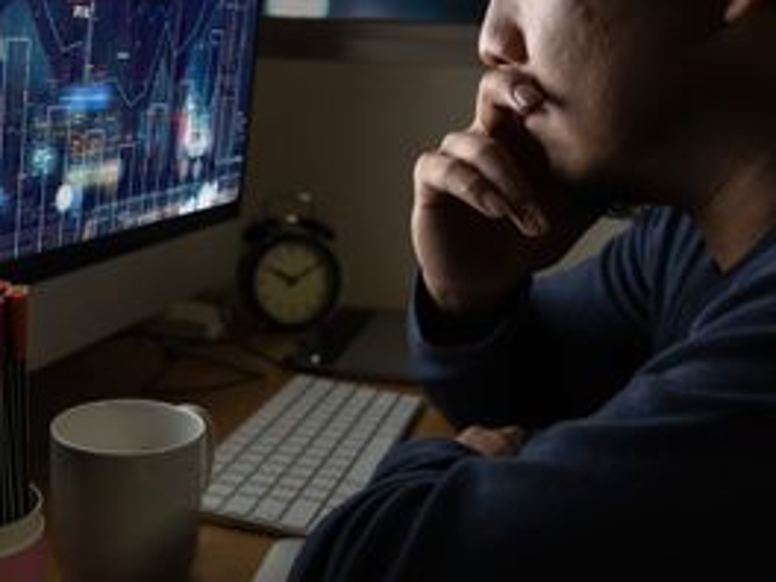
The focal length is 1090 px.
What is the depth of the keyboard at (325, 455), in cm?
96.3
